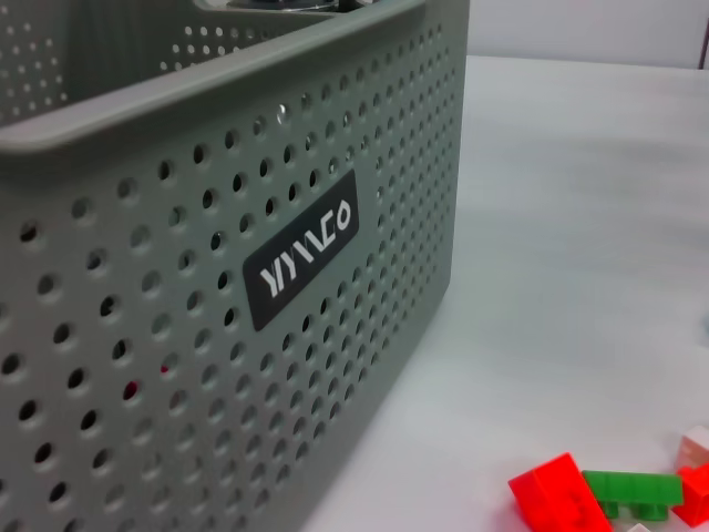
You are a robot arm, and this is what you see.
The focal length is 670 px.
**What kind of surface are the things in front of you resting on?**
They are resting on a smooth, white, flat surface.

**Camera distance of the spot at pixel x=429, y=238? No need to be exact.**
28 centimeters.

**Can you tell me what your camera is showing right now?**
I see a grey-green plastic basket with rows of round holes and a dark label, with a few red, green and pale toy bricks near the lower right.

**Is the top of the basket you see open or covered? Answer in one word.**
Open

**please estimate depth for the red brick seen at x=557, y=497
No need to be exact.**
21 centimeters.

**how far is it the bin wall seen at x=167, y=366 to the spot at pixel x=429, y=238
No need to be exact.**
16 centimeters.

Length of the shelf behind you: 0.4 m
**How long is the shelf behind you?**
0.4 m

